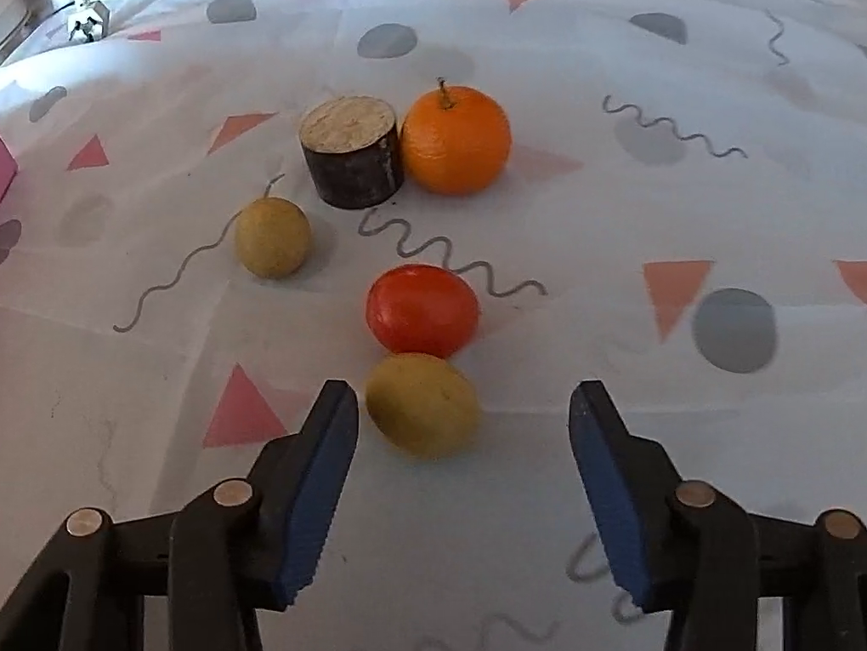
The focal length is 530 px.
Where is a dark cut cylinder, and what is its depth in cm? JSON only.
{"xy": [352, 152], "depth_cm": 16.9}
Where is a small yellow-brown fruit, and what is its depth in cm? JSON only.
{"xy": [273, 237], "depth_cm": 15.7}
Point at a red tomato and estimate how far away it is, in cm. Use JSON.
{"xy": [424, 310], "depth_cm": 13.6}
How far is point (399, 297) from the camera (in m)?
0.137
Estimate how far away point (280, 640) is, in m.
0.097
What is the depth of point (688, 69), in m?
0.226
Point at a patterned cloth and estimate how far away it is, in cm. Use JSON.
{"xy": [728, 168], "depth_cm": 19.5}
